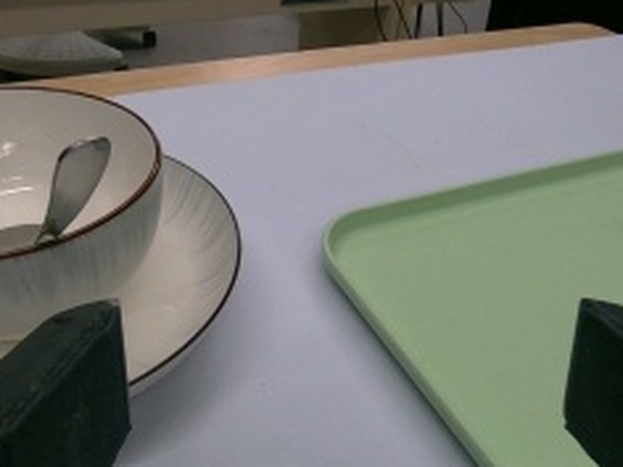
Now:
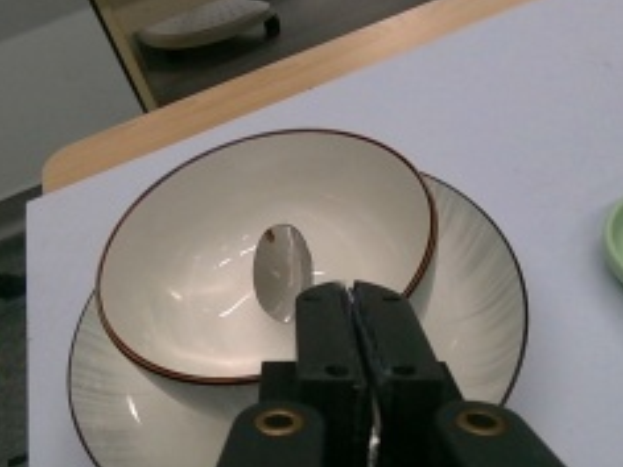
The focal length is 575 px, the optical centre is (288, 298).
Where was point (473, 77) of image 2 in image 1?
[257, 114]
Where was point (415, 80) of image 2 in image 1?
[208, 106]
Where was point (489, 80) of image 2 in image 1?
[269, 119]
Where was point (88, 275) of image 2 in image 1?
out of view
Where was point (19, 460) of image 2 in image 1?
out of view
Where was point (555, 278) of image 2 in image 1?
[282, 269]
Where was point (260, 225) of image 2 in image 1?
[8, 171]
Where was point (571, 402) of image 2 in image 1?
[269, 362]
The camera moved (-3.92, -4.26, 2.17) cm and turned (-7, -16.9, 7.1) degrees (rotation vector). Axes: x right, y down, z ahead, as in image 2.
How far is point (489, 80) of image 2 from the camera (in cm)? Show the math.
Same point in image 1: (269, 119)
Lens distortion: small
With the camera's turn undone = (269, 119) rotated by (7, 16.9, -7.1) degrees = (416, 25)
Shift in x = 416 - 489 = -73 px
Pixels from centre = 416 - 288 = 128 px
Depth = (focal length · move right - pixels from centre · move ahead) / shift = (575 · (-3.92) - 128 · 2.17) / (-73) = (-2254 - 277.76) / (-73) = -2531.76 / (-73) = 34.7 cm
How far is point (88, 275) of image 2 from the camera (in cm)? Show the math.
Same point in image 1: out of view, so can't triangulate
Depth by eye ≈ 30.6 cm
